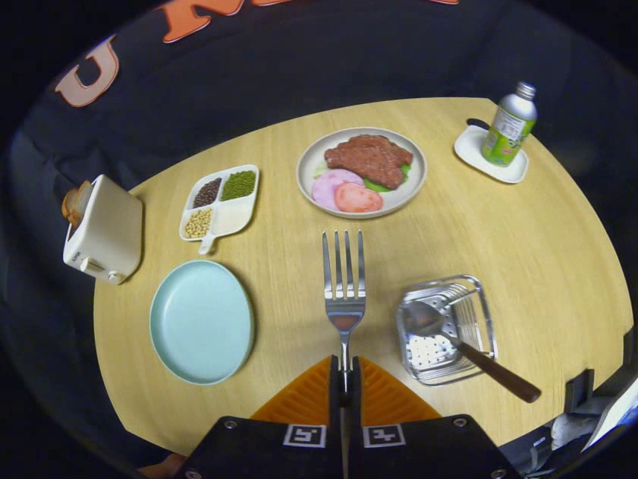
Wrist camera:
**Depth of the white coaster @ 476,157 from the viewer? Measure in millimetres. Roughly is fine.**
approx. 343 mm

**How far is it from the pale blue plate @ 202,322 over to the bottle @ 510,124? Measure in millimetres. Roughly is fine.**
approx. 563 mm

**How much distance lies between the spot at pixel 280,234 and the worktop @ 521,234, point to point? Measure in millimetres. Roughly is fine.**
approx. 358 mm

